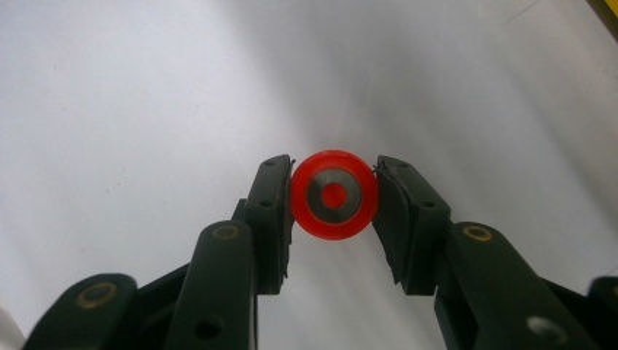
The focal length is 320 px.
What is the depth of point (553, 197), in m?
0.146
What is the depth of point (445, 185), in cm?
14.8
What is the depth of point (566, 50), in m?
0.149
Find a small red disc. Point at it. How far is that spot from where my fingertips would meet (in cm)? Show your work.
Where the fingertips would meet: at (333, 193), depth ≈ 11.2 cm
Small red disc: at (333, 184), depth ≈ 8.8 cm
Ahead = object depth - fingertip depth = 8.8 - 11.2 = -2.4 cm
Right of the fingertips ≈ -0.2 cm
Down from the fingertips ≈ -0.4 cm
Distance = sqrt(ahead^2 + right^2 + down^2) = sqrt((-2.4)^2 + (-0.2)^2 + (-0.4)^2) = 2.4 cm
